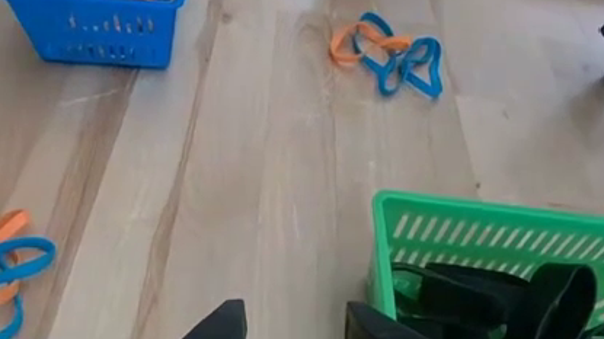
Please indicate whether the blue basket @ (90, 28) is to the left or right of the robot's gripper in the image. Answer: left
Relative to the green basket @ (432, 229), is the gripper on the right or the left in this photo? Answer: left
Up or down: which image direction moves the gripper away from the blue basket @ (90, 28)? Answer: down
